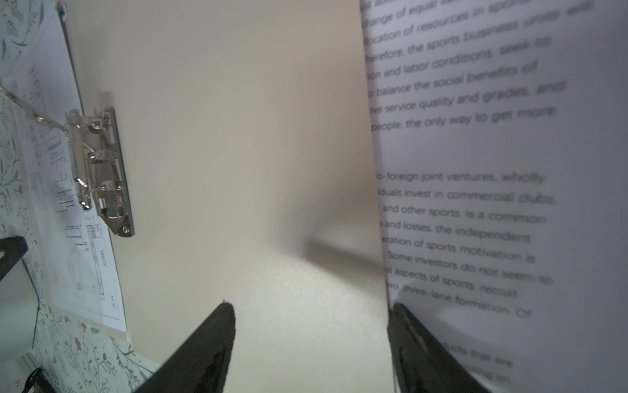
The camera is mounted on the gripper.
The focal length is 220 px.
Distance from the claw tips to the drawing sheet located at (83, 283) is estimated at 318 mm.
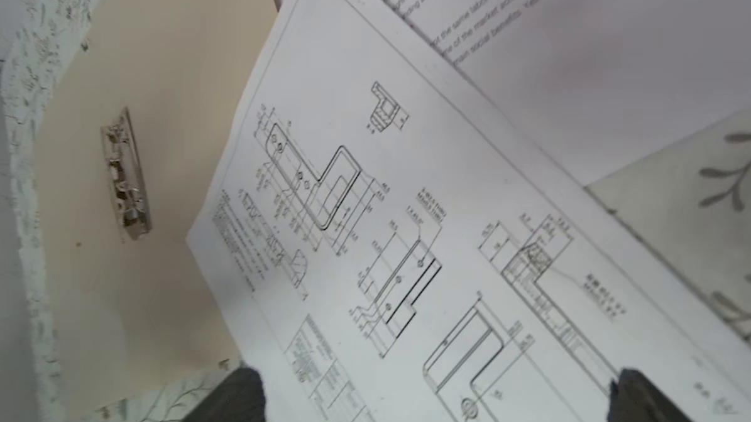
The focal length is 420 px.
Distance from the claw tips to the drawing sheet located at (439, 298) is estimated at 86 mm.
